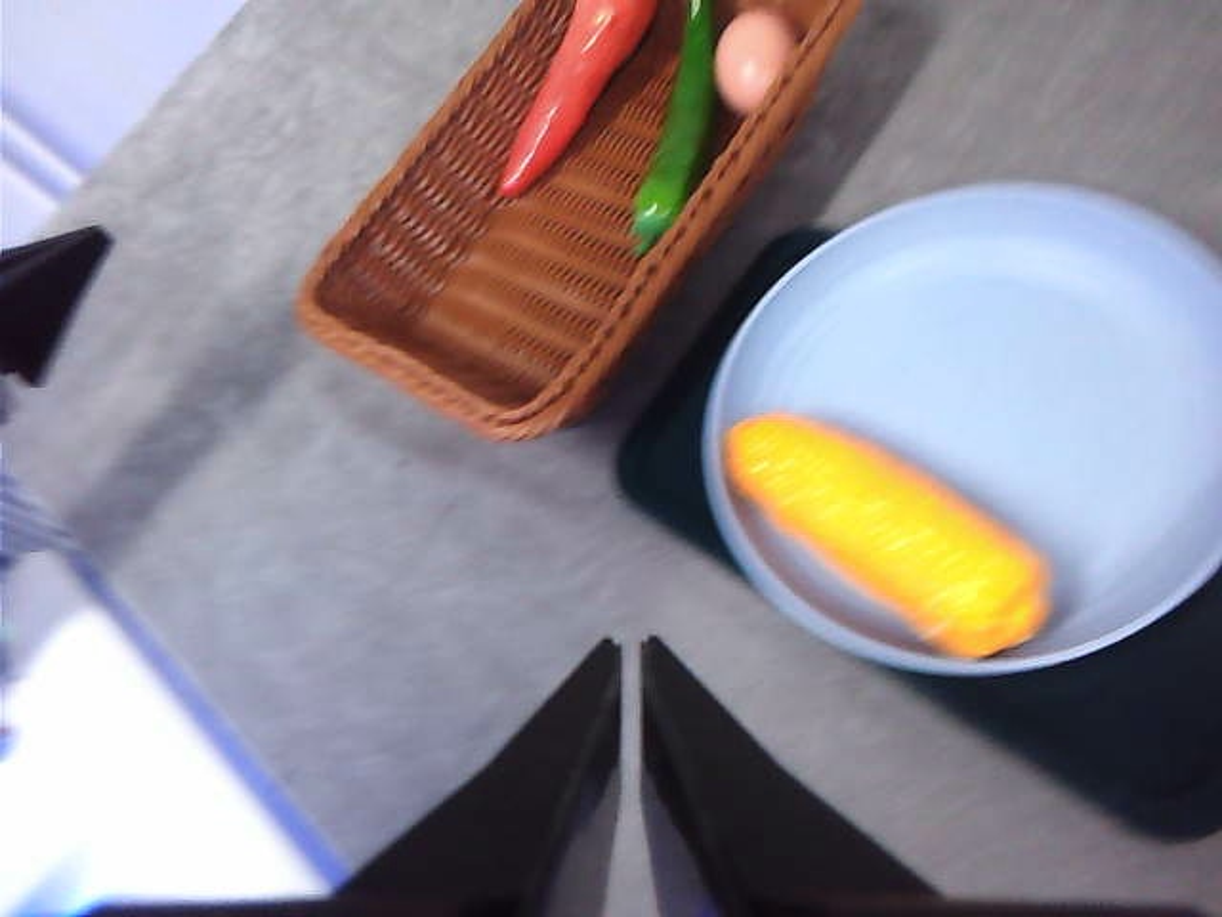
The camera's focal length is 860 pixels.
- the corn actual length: 13 centimeters.
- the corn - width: 5 centimeters.
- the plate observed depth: 36 centimeters.
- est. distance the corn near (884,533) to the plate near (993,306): 13 centimeters.
